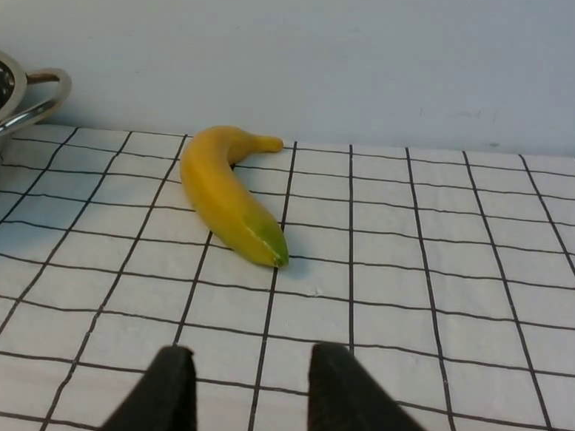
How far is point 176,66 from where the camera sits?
0.556 metres

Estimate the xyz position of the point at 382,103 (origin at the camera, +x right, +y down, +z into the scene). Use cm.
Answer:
(7.9, -9.4, 56.8)

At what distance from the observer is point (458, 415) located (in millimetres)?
330

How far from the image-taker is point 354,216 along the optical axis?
0.491 meters

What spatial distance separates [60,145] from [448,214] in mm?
318

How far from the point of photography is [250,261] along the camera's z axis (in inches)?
16.78

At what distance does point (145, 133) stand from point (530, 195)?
1.047ft

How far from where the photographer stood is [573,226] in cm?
50.1

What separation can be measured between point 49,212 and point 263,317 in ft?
0.606

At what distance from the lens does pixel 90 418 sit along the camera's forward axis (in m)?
0.311

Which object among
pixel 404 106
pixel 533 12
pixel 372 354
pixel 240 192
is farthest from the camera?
pixel 404 106

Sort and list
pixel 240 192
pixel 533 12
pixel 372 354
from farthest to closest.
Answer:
pixel 533 12, pixel 240 192, pixel 372 354

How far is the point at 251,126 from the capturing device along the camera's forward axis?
58.4 cm

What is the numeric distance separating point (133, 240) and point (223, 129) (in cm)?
13.8

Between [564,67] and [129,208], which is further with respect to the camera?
[564,67]

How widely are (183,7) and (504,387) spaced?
1.190 ft

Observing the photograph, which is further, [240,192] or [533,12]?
[533,12]

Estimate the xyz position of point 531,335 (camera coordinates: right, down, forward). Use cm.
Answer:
(13.5, 6.7, 38.7)

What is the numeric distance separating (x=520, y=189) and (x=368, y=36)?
6.65 inches

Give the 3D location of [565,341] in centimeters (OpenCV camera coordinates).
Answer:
(15.3, 6.9, 38.5)

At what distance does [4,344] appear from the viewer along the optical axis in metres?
0.348

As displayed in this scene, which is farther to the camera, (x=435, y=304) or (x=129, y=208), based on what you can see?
(x=129, y=208)

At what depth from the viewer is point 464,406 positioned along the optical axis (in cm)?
33.6
